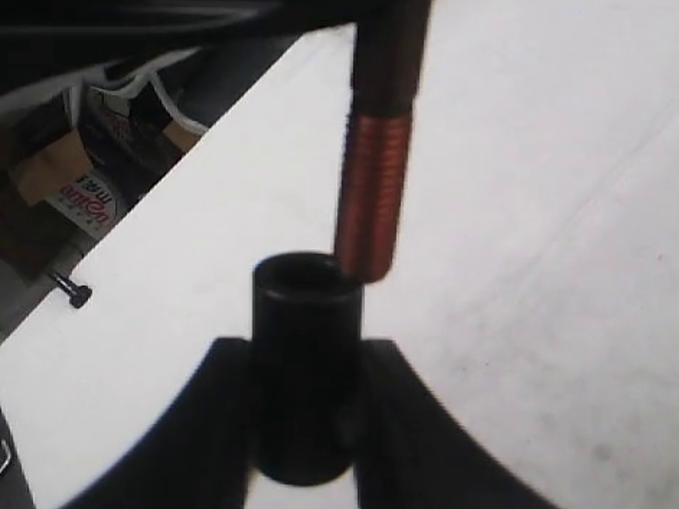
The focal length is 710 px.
So is point (300, 443) further from the camera than 80 mm, would you say?
Answer: yes
Which is at less depth: point (519, 201) or point (3, 195)?
Answer: point (519, 201)
Report the depth value at point (629, 482).
Answer: roughly 342 mm
Depth estimate for point (601, 359), please.
Answer: roughly 379 mm
What's the depth of point (353, 150) in this frame?
Answer: roughly 97 mm
Tell me the distance from the viewpoint to point (212, 65).
Answer: roughly 1538 mm
